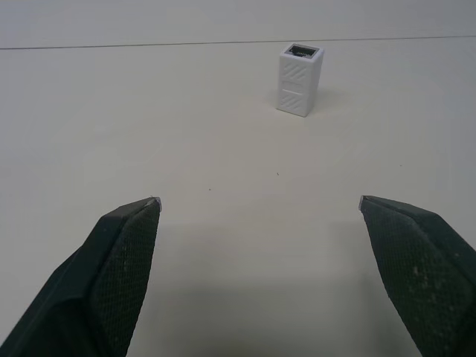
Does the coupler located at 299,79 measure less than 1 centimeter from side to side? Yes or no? No.
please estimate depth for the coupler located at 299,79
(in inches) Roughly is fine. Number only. 6
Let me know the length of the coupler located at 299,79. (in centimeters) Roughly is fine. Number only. 4
